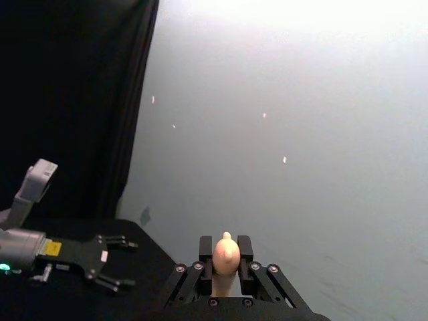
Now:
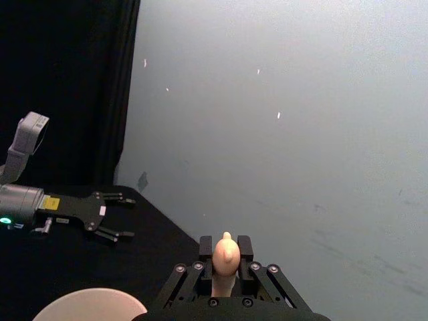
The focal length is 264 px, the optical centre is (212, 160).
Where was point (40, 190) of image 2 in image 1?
[42, 235]
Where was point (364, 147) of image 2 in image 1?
[372, 197]
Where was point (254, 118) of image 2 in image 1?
[259, 161]
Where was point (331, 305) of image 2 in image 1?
out of view
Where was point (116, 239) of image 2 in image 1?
[116, 289]
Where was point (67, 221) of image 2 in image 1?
[67, 267]
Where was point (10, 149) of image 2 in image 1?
[16, 196]
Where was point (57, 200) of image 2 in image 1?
[59, 245]
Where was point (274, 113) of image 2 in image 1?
[279, 156]
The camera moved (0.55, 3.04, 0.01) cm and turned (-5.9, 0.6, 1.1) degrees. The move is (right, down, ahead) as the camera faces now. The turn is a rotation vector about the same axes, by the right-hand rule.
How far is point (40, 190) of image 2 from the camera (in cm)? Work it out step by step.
Same point in image 1: (42, 235)
Lens distortion: small
Without the rotation = (42, 235) rotated by (5.9, -0.6, -1.1) degrees = (43, 210)
Disparity in y = 210 - 190 = 20 px
Pixels from centre = 210 - 160 = 50 px
Depth = (focal length · move down - pixels from centre · move ahead) / disparity = (264 · 3.04 - 50 · 0.01) / 20 = (802.56 - 0.5) / 20 = 802.06 / 20 = 40.1 cm
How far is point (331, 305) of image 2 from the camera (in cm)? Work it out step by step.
Same point in image 1: out of view, so can't triangulate
Estimated depth ≈ 43.5 cm
